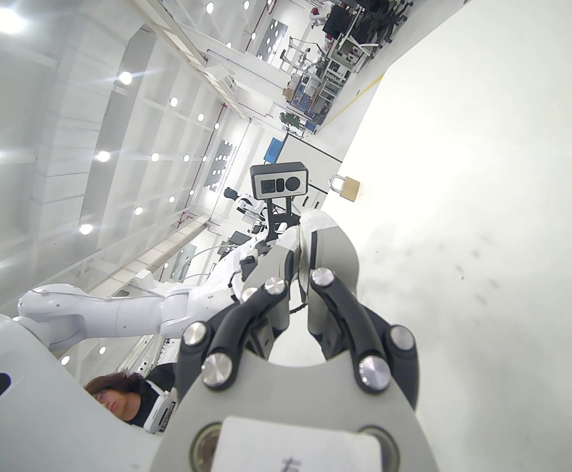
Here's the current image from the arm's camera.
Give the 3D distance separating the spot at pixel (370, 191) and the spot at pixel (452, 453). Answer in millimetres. ~337 mm
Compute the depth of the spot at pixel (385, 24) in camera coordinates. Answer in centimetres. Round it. About 332 cm.
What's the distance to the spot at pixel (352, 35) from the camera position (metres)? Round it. It's 3.77 m away.
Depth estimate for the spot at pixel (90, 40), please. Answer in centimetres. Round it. It's roughly 214 cm from the lens.
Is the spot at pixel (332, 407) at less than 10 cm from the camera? Yes
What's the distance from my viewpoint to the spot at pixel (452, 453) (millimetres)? Maybe 120 mm.
